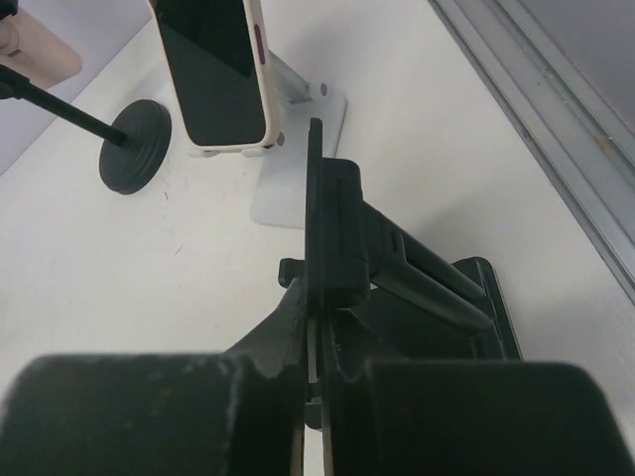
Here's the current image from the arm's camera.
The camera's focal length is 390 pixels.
At which pixel can you see a black stand, and how far away, in mm? -> (397, 268), 130 mm
How far is pixel (125, 132) located from pixel (561, 214) (mm)? -> Approximately 432 mm
